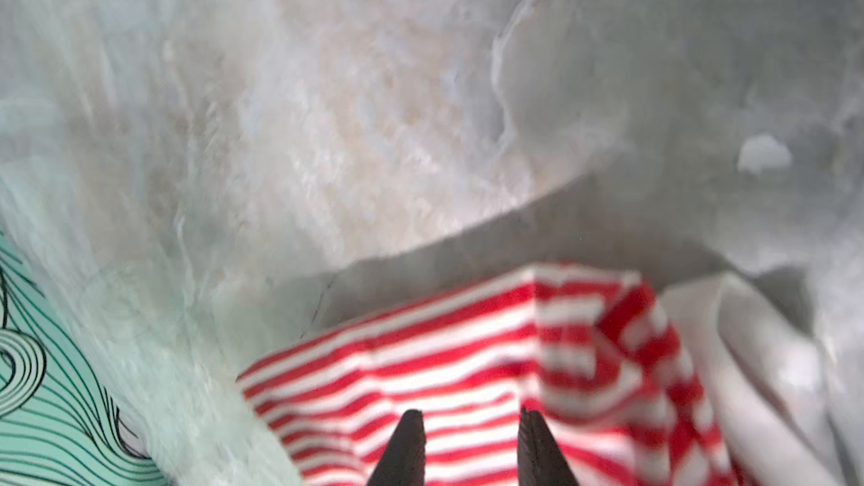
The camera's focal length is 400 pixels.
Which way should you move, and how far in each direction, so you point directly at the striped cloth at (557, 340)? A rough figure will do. right by 2 cm, up by 2 cm
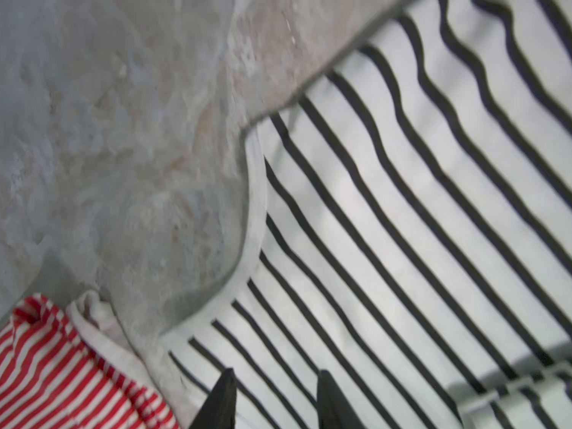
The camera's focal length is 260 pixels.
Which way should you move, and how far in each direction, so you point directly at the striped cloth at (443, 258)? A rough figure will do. right by 10 cm, up by 1 cm
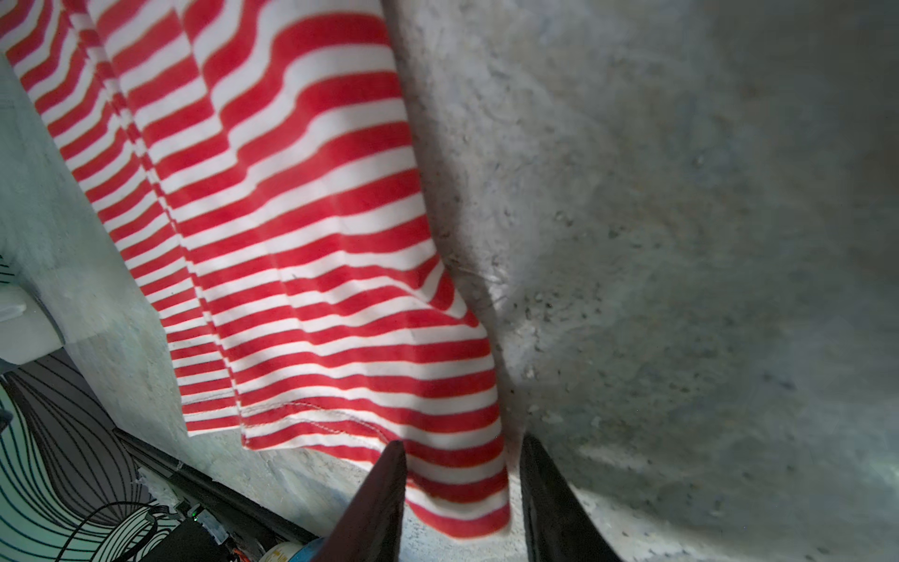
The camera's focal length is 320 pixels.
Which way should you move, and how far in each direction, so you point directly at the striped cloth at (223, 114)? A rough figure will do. left by 6 cm, up by 9 cm
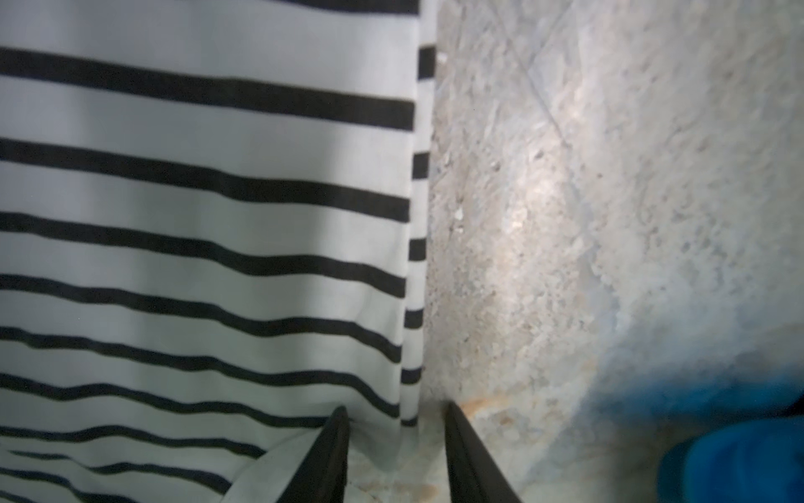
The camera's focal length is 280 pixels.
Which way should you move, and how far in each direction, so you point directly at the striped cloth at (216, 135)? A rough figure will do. left by 4 cm, up by 8 cm
